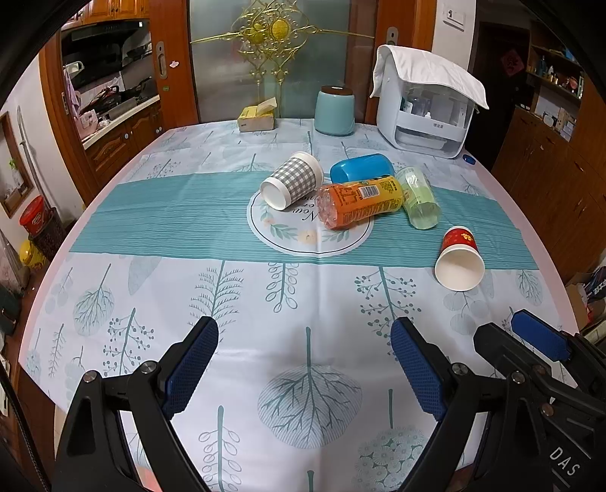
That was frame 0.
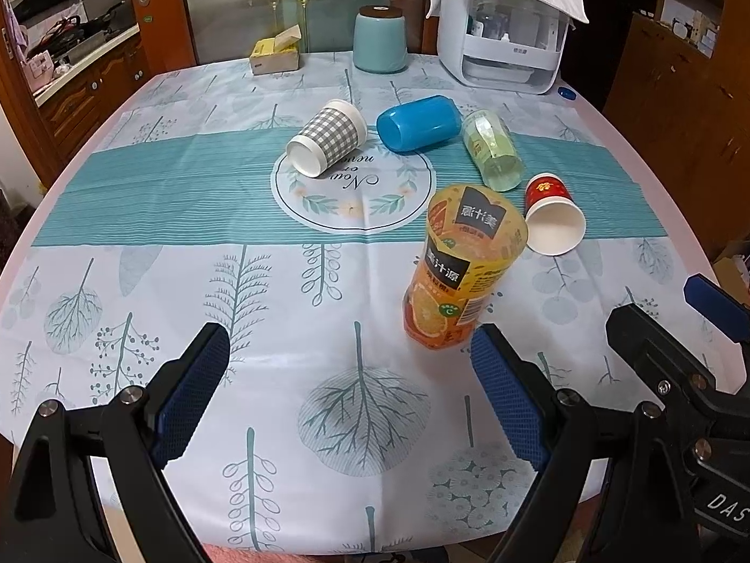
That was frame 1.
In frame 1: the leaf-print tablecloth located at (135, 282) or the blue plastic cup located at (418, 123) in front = the leaf-print tablecloth
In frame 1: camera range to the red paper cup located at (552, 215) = 299 millimetres
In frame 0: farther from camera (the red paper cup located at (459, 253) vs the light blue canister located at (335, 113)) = the light blue canister
